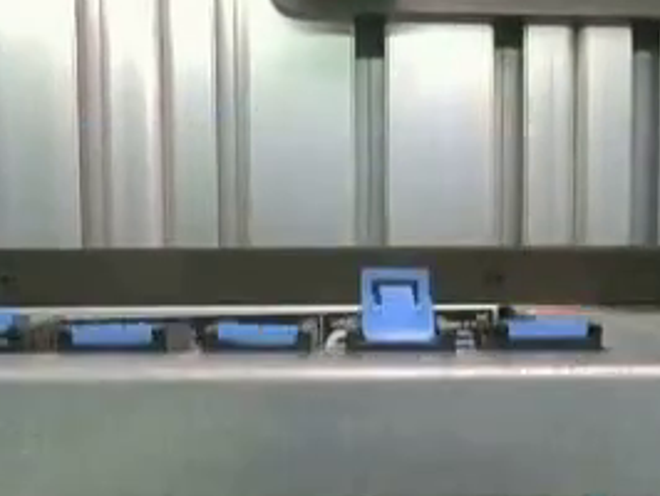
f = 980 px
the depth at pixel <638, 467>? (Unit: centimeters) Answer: 11 centimeters
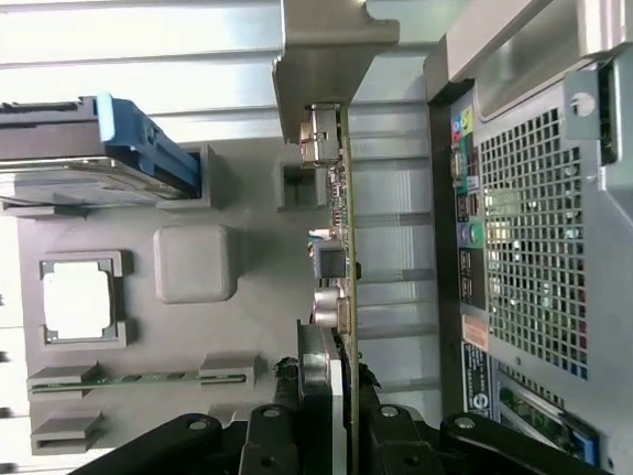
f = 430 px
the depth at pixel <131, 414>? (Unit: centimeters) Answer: 29 centimeters
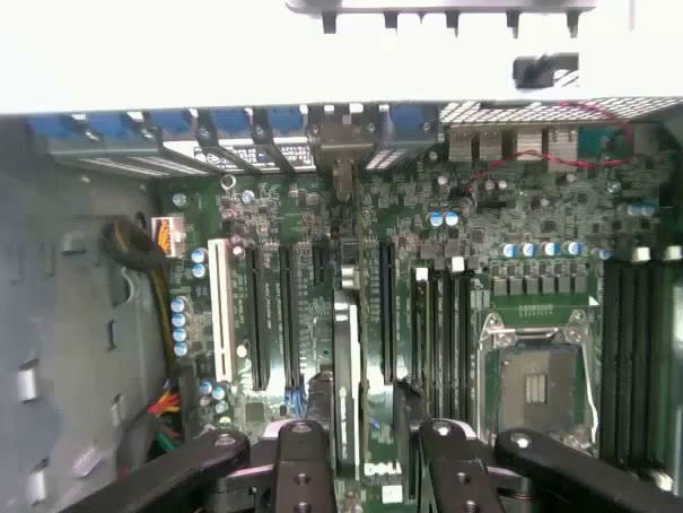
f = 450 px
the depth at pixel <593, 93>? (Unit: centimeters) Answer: 13 centimeters
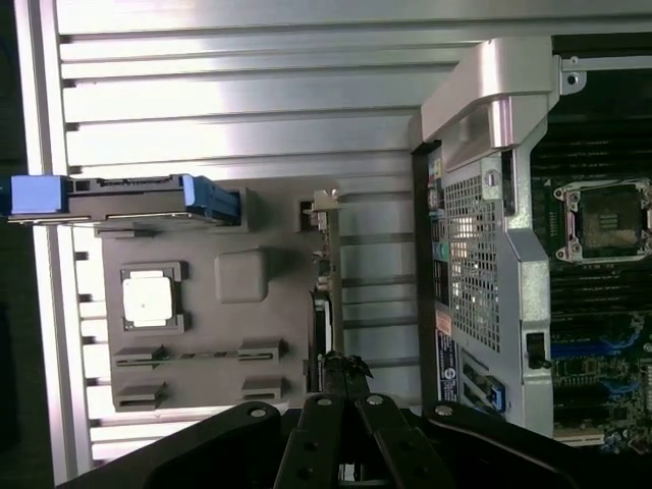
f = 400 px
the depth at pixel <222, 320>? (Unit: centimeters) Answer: 37 centimeters
